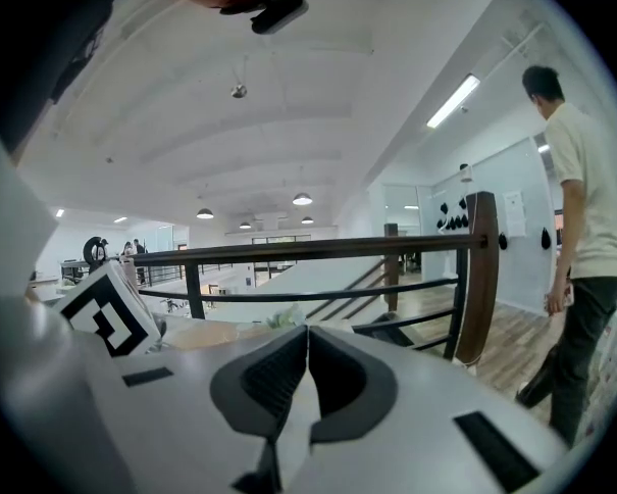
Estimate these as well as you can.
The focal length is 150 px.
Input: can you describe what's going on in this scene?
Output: it's a wide fisheye view of a bright indoor space with a white ceiling, hanging lamps and a dark railing across the middle. a person in a pale short-sleeved top and dark trousers is on the right, near a wall with black items hung on it. dark gripper fingers show at the bottom, and a black and white marker is on the left.
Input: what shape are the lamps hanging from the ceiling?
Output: domed, like shallow bowls
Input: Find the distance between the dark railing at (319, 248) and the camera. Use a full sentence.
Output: By my estimate, the dark railing at (319, 248) is 0.60 meters from the camera.
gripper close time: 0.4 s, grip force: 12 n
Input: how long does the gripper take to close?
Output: 0.4 s
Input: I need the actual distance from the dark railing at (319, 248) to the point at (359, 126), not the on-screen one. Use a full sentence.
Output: The distance separating the dark railing at (319, 248) and the point at (359, 126) is roughly 2.84 meters.
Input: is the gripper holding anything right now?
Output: no, there's nothing between its fingers.
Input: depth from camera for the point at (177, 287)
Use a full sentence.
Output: Relative to the camera, the point at (177, 287) sits at a depth of 3.68 meters.
